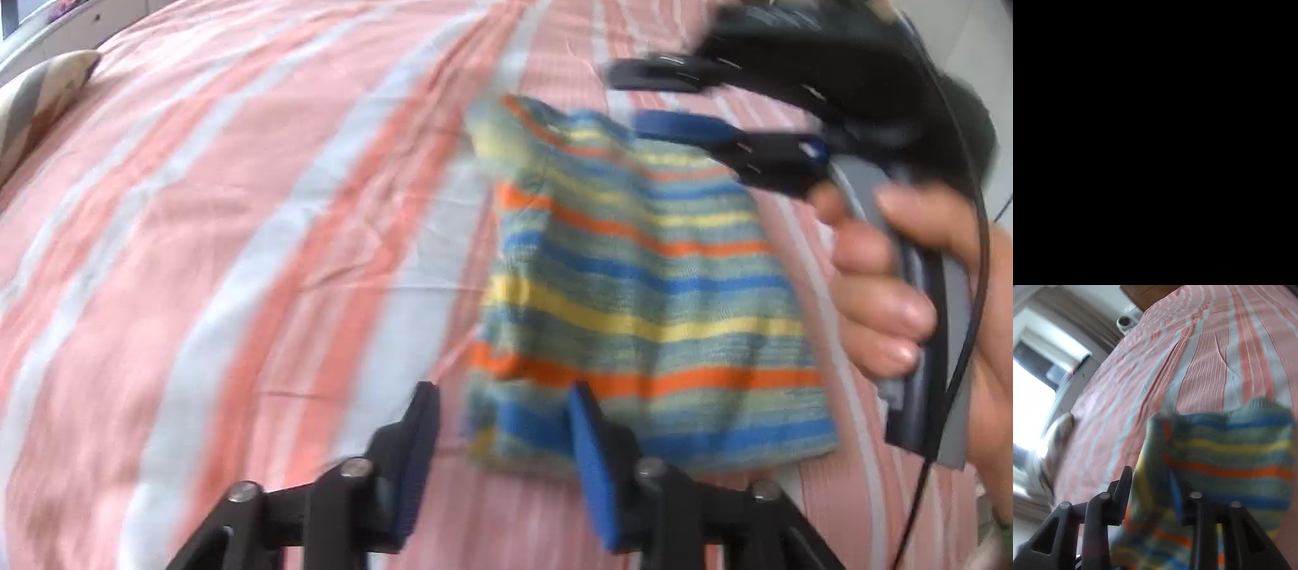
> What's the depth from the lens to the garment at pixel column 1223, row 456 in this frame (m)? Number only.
0.122
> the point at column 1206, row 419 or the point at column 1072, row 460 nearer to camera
point at column 1206, row 419
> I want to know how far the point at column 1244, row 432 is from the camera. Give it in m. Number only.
0.121
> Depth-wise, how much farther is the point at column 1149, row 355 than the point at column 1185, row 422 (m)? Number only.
0.222
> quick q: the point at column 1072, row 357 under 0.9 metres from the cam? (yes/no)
no
